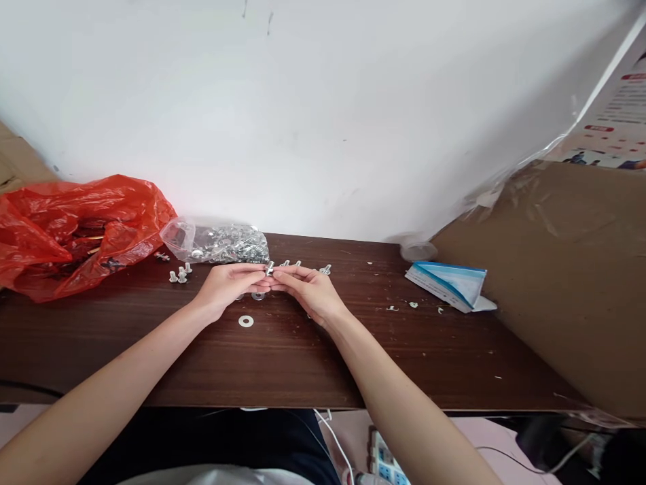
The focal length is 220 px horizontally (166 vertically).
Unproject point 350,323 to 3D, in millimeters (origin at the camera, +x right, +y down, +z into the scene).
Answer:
(29, 129, 282)

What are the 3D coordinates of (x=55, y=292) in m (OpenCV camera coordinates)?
(-0.348, 0.089, 0.196)

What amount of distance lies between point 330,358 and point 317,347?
2.1cm

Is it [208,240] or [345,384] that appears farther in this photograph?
[208,240]

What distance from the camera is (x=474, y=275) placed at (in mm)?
477

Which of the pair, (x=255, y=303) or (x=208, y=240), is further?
(x=208, y=240)

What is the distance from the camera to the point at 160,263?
316 millimetres

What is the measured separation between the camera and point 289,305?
1.130 ft

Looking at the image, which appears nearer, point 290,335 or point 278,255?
point 290,335

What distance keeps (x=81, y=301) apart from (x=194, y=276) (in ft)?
0.539

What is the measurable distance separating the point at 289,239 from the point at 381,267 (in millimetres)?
209

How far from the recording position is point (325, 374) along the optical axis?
0.912ft

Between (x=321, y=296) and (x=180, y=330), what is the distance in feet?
0.571

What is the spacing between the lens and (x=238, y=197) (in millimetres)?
502

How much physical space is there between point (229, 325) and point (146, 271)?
0.187 meters

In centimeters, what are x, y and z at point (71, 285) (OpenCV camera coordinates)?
(-33.2, 7.8, 20.6)

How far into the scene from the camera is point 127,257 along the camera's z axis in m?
0.263

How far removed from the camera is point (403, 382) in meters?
0.256

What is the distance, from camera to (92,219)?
335mm

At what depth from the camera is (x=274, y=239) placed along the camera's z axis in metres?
0.486

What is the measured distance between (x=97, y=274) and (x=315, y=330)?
331mm
